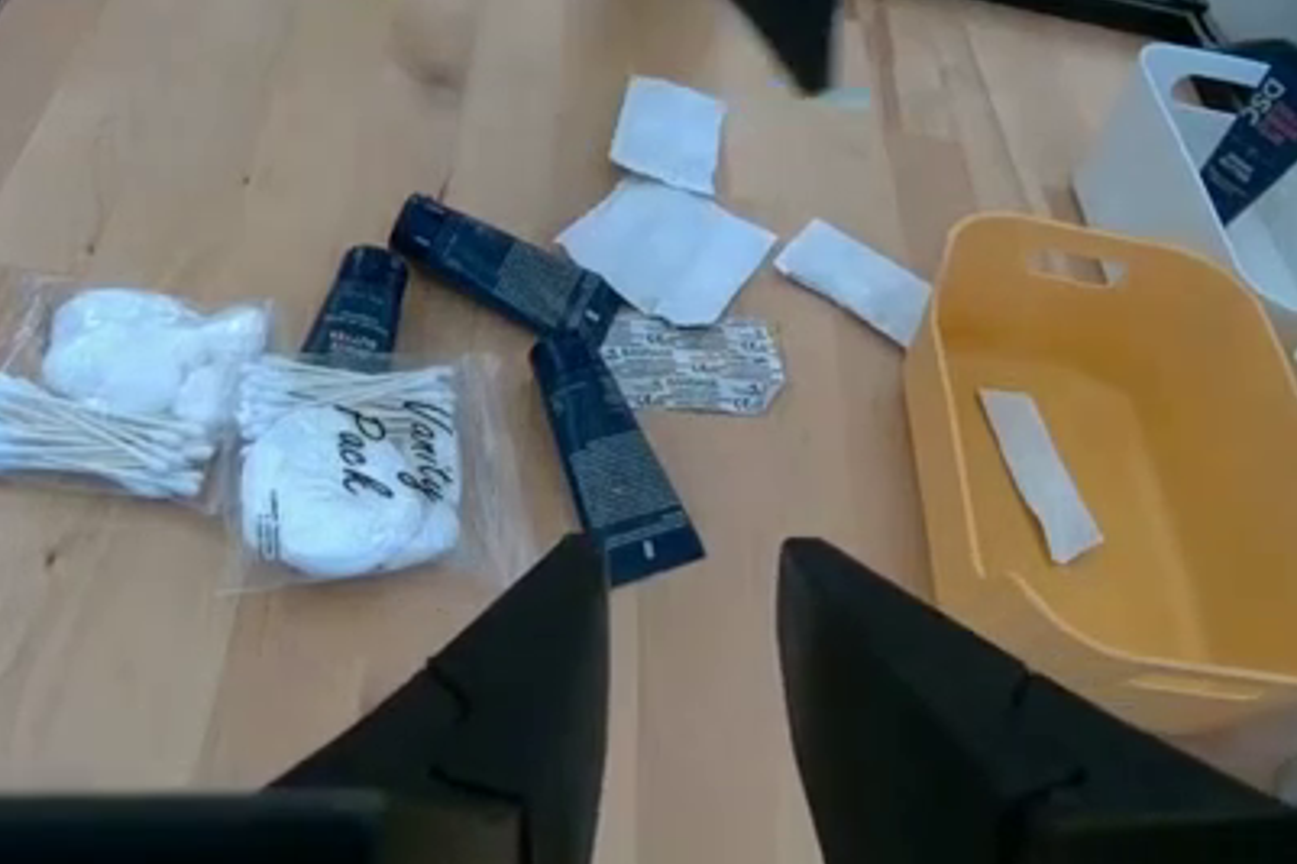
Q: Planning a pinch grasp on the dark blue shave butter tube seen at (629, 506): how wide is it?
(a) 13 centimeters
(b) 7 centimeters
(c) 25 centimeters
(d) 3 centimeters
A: (d)
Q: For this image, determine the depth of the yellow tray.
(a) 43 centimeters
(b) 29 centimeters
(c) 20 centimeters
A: (a)
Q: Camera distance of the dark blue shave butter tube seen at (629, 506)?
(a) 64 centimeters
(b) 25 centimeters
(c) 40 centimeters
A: (c)
